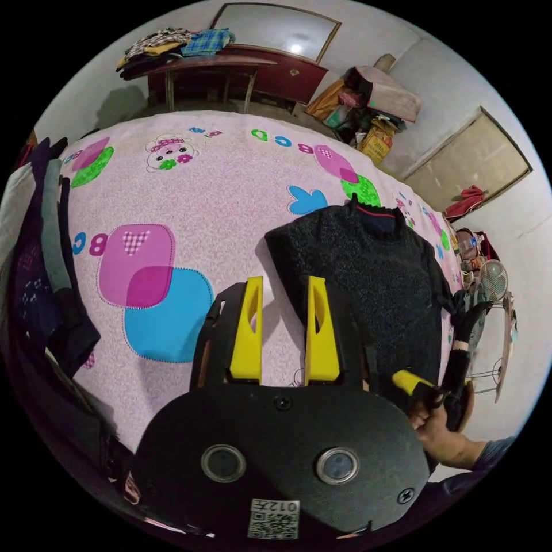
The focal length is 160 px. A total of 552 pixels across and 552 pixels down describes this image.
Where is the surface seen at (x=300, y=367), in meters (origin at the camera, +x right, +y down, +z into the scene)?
(0.035, 0.139, 0.241)

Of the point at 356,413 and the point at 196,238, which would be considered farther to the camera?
the point at 196,238

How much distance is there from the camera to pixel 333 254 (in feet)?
0.980

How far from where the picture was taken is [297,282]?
242 mm

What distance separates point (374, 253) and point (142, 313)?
465mm

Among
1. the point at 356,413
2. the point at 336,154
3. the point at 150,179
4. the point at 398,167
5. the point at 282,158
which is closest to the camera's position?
the point at 356,413

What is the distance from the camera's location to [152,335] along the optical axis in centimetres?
18.7

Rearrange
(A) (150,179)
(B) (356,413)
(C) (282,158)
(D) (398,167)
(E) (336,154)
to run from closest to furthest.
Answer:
(B) (356,413) < (A) (150,179) < (C) (282,158) < (E) (336,154) < (D) (398,167)

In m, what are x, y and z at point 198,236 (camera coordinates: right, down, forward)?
(-0.131, -0.072, 0.239)

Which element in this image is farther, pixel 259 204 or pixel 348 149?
pixel 348 149

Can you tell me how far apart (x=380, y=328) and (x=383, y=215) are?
0.318 meters

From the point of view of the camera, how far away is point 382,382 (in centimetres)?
26.9

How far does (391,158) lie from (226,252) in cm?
293.1

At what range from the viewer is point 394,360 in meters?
0.292

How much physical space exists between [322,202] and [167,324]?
0.379 metres

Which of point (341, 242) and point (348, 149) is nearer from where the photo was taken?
point (341, 242)

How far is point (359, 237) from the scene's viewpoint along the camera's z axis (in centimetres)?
32.9

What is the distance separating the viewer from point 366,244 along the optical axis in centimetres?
33.3

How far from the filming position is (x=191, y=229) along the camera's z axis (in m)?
0.237

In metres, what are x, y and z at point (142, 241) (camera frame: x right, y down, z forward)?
(-0.225, -0.065, 0.208)

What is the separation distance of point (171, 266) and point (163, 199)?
0.136m

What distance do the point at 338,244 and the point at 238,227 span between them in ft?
0.636

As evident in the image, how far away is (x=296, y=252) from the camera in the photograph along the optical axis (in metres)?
0.248
